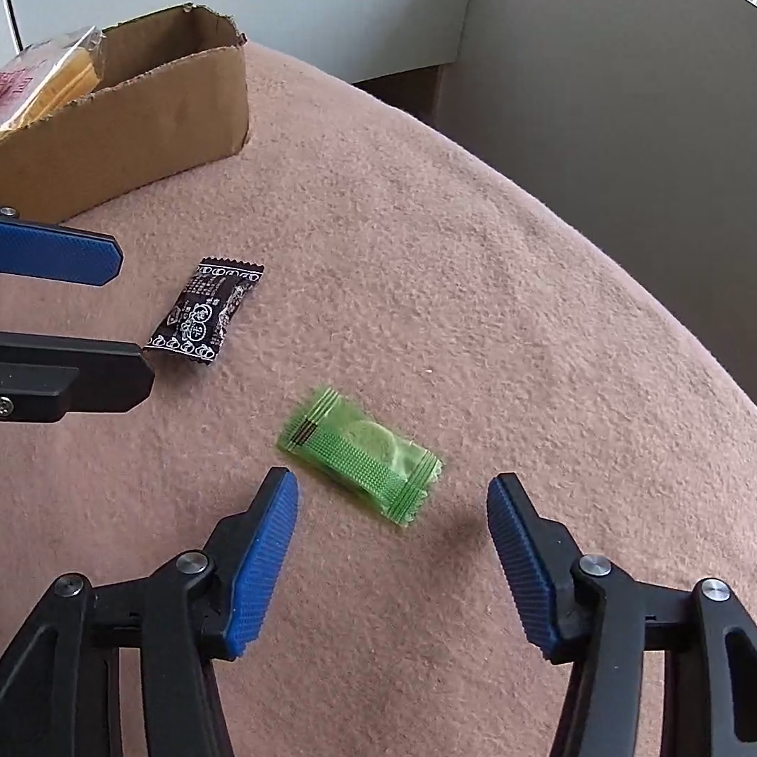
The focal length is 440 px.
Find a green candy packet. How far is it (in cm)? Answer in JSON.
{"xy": [333, 434], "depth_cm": 13.1}
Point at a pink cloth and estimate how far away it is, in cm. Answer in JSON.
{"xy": [419, 285], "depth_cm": 16.6}
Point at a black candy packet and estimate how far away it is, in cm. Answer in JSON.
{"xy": [192, 329], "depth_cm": 13.7}
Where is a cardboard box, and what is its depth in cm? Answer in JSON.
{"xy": [168, 110], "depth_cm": 15.5}
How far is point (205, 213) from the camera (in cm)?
17.7
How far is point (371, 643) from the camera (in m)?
0.104
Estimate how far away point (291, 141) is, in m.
0.208
